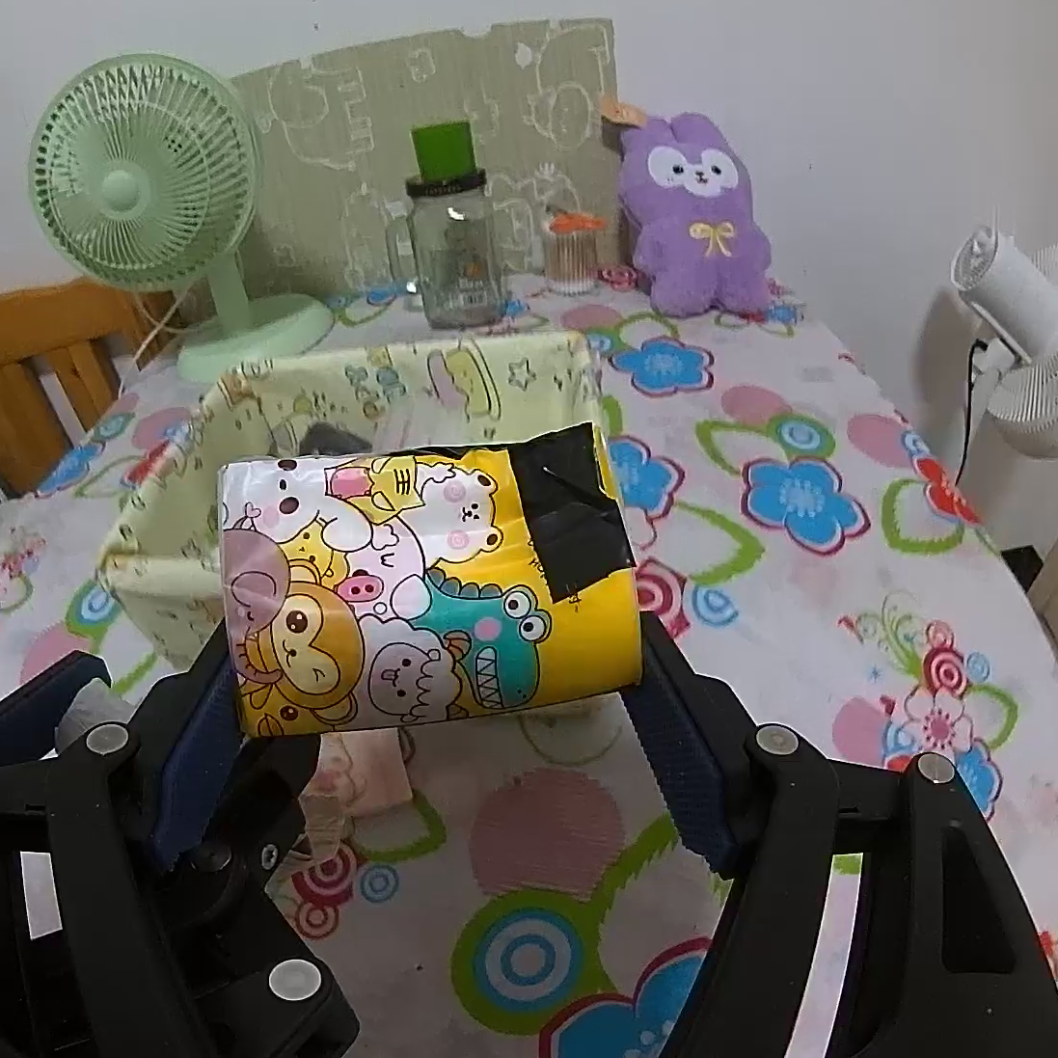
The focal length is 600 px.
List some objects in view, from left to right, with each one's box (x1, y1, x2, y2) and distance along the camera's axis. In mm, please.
green desk fan: [30, 54, 333, 383], 378 mm
pale green fabric basket: [99, 332, 602, 666], 198 mm
green patterned board: [233, 18, 618, 297], 558 mm
glass mug jar: [406, 168, 505, 329], 481 mm
purple plush toy: [618, 114, 772, 316], 467 mm

